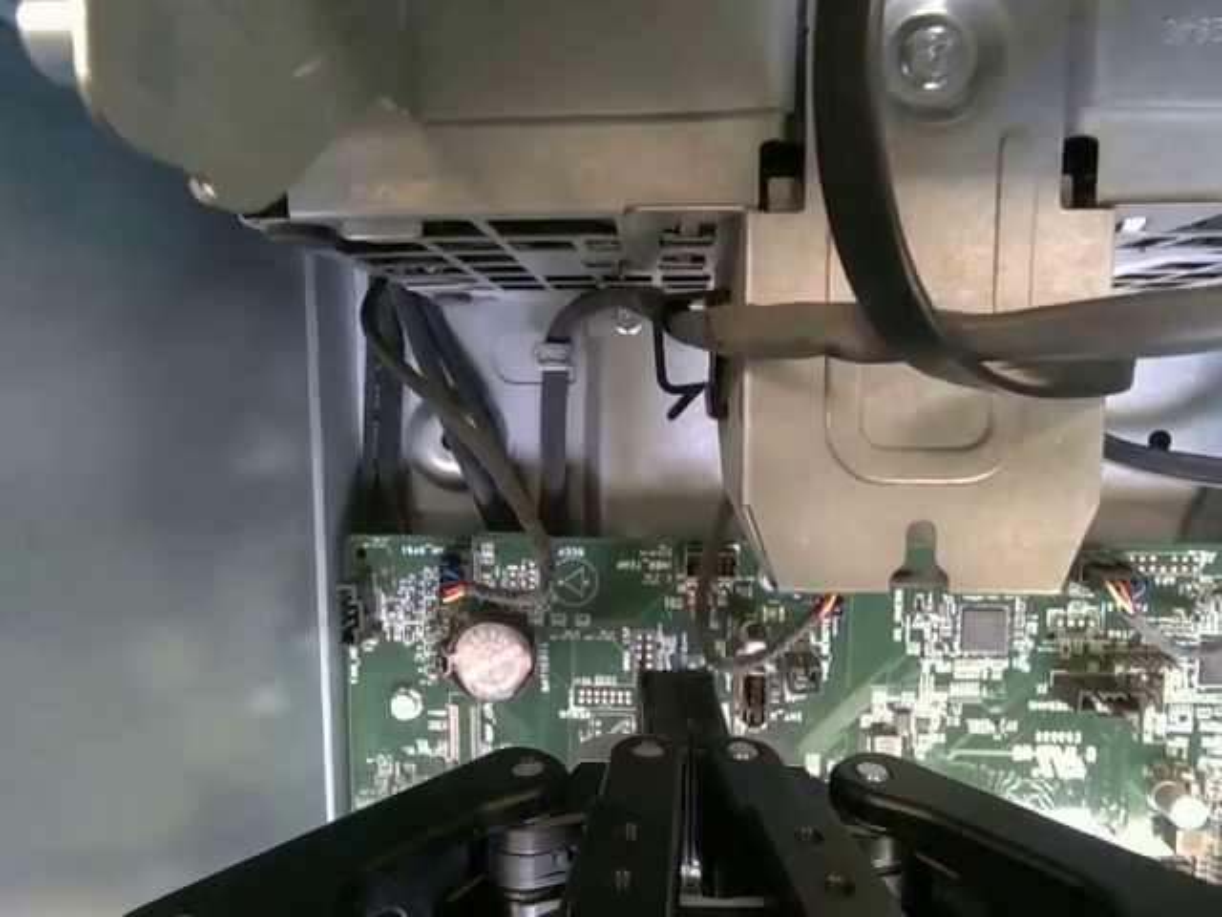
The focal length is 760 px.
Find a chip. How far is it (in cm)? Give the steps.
Position in the image: (982, 621)
Edges: (984, 606), (984, 654)
Size in pixels = 654 - 606 = 48 px
Actual size ~ 1.2 cm
Depth = focal length * actual size / size in pixels = 760 * 1.2 / 48 = 19.0 cm
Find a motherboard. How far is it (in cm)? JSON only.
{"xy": [1037, 698], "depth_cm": 18.7}
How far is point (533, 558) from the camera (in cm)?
19.1
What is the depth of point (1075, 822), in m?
0.189
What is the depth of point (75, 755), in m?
0.192
